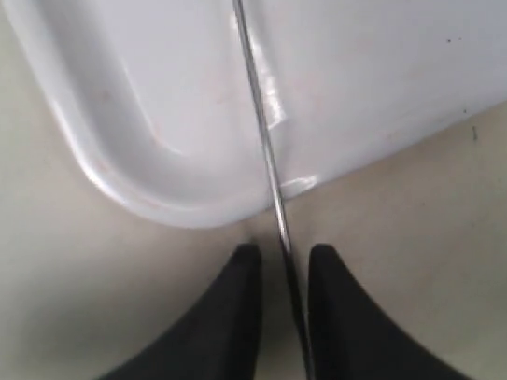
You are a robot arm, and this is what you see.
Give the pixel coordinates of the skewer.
(258, 110)
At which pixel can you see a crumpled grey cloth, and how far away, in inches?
There isn't a crumpled grey cloth in this view.
